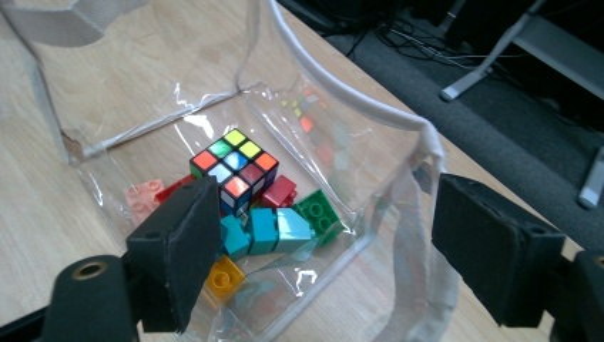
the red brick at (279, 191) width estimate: 0.027m.
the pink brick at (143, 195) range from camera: 0.272m.
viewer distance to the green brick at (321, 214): 0.305m.
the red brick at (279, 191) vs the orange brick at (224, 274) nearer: The orange brick.
